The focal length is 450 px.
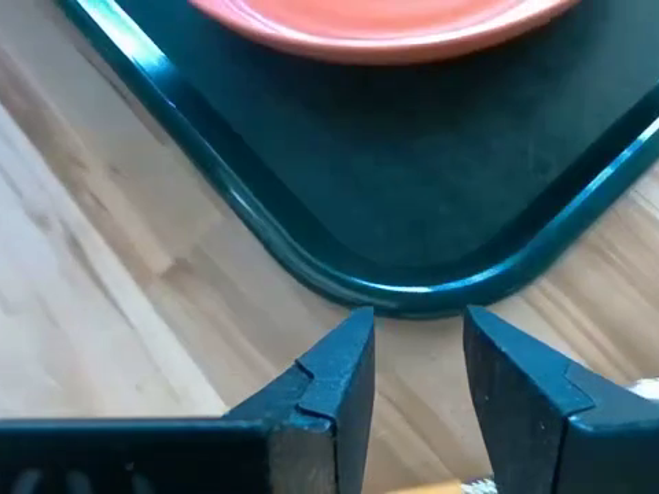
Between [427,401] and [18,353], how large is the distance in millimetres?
163

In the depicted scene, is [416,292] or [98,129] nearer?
[416,292]

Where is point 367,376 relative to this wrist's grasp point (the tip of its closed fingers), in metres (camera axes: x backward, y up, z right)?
(0.022, -0.006, -0.016)

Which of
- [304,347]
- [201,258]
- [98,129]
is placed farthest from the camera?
[98,129]

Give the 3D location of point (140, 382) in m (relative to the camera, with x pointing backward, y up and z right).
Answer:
(-0.179, -0.052, -0.071)

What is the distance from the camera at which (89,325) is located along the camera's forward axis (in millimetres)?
191

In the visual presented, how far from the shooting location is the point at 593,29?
0.187m

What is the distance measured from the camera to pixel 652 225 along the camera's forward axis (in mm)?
157

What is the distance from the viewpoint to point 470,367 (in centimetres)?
9.5

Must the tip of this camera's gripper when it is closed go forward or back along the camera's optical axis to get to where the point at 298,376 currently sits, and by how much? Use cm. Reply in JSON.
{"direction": "back", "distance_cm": 3.7}

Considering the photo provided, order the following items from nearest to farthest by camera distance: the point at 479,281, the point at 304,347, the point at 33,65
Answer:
1. the point at 479,281
2. the point at 304,347
3. the point at 33,65

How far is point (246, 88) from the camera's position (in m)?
0.212

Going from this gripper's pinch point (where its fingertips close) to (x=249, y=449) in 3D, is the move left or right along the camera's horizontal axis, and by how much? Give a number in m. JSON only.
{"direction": "left", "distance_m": 0.030}

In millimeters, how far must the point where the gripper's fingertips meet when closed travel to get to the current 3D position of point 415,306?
37

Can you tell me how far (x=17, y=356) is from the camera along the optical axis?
7.59 inches

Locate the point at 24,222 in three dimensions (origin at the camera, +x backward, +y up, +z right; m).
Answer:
(-0.213, 0.011, -0.134)

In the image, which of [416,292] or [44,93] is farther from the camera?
[44,93]

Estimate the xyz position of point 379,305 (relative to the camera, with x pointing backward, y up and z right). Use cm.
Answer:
(-14.6, -1.9, 1.7)

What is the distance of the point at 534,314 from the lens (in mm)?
157

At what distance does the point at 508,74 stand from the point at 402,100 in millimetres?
48

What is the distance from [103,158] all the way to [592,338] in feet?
0.719

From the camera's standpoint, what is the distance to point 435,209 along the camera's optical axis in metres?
0.175

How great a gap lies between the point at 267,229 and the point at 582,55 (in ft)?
0.508

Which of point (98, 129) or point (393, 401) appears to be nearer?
point (393, 401)

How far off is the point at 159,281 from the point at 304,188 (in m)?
0.070

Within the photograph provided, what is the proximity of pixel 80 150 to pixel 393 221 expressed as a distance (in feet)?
0.492

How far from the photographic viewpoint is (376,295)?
0.148 meters
